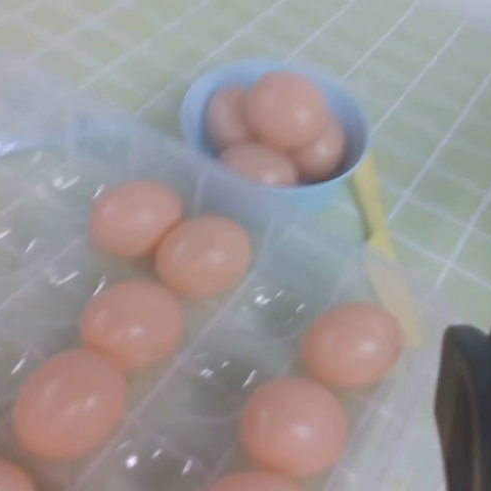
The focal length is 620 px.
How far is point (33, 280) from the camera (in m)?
0.35
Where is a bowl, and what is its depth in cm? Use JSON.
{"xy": [312, 196], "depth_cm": 36.8}
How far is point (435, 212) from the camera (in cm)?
43.3
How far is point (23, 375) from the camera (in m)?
0.31
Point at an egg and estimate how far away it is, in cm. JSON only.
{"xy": [294, 423], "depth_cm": 27.6}
